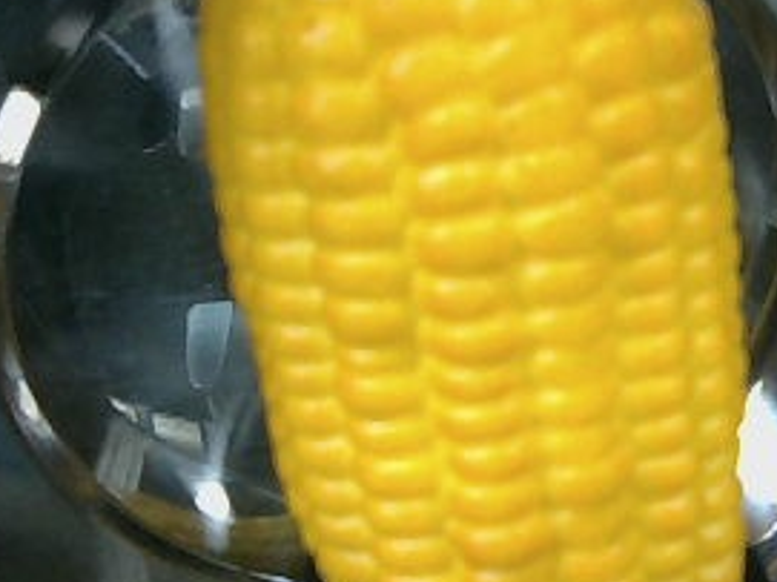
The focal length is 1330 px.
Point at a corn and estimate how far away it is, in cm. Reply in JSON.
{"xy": [471, 170], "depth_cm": 10.6}
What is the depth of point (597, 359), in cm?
11.4
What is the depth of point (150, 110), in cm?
16.8
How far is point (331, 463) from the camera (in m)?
0.12
